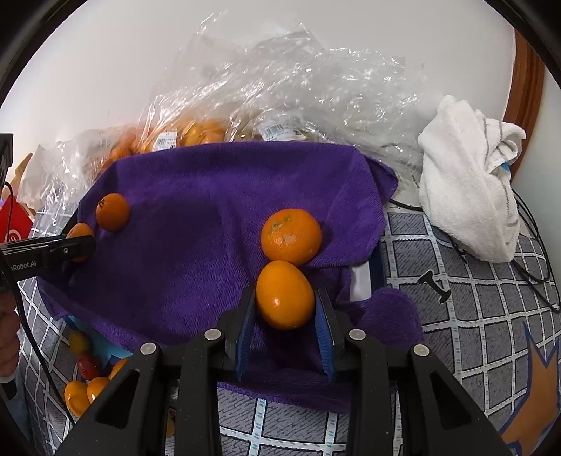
So is the spot at (438, 245) further from the camera than 120mm, would you say?
[a] No
[b] Yes
Answer: b
nearer the camera? the spot at (320, 128) or the spot at (213, 293)
[a] the spot at (213, 293)
[b] the spot at (320, 128)
Answer: a
Report the point-to-point distance between the spot at (302, 414) and the spot at (438, 245).
[a] 171mm
[b] 46mm
[c] 89mm
[d] 329mm
Answer: a
